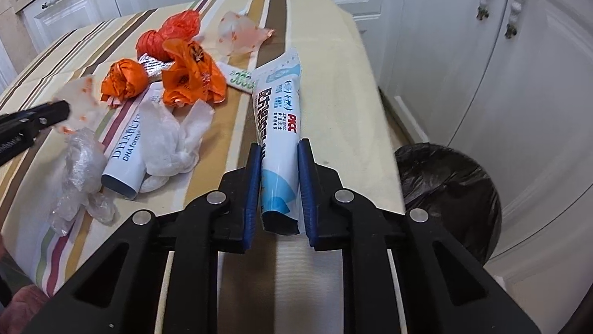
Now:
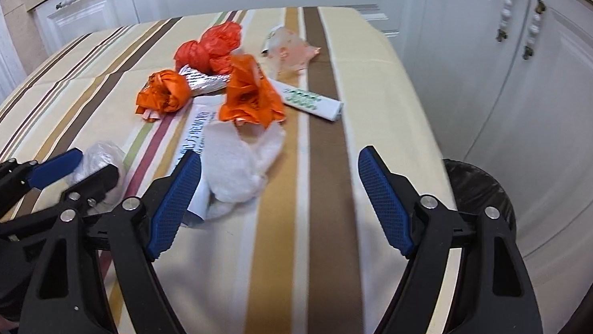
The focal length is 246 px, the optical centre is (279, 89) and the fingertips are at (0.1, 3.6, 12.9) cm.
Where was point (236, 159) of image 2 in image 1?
[158, 135]
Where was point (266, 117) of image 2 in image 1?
[198, 97]
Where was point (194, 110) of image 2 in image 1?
[148, 95]
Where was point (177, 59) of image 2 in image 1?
[138, 49]
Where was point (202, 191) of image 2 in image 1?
[137, 166]
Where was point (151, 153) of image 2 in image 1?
[110, 136]
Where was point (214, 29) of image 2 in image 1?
[174, 17]
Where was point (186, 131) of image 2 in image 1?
[135, 114]
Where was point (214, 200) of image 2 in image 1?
[147, 174]
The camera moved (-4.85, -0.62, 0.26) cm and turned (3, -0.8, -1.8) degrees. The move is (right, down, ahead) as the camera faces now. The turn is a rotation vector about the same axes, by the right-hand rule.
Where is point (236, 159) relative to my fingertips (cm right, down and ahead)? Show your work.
In image 1: (158, 135)
Lens distortion: too large to triangulate
Depth ~ 13.1 cm
Right of the camera ~ -2.3 cm
Down from the camera ~ 3.9 cm
From the fingertips = (right, down, depth) - fingertips = (-2.3, 3.9, 13.1) - (0.1, 3.6, 12.9) = (-2.4, 0.3, 0.2) cm
Would closing now pinch that exact spot? maybe
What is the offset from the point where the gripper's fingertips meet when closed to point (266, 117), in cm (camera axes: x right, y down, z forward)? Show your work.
In image 1: (198, 97)
Lens distortion: small
Corrected for the turn = (198, 97) rotated by (-3, 0.8, 1.8) degrees = (201, 107)
Shift in x = 201 - 266 = -65 px
Pixels from centre = 201 - 279 = -78 px
Depth = (focal length * move right - pixels from centre * move ahead) / shift = (246 * (-4.85) - (-78) * 0.26) / (-65) = (-1193.1 - (-20.28)) / (-65) = -1172.82 / (-65) = 18.0 cm
Right of the camera = (x - centre x) * depth / focal length = (266 - 279) * 18.0 / 246 = -1.0 cm
Down from the camera = (y - centre y) * depth / focal length = (117 - 89) * 18.0 / 246 = 2.0 cm
From the fingertips = (right, down, depth) - fingertips = (-1.0, 2.0, 18.0) - (0.1, 3.6, 12.9) = (-1.1, -1.6, 5.1) cm
Would closing now pinch that exact spot? no
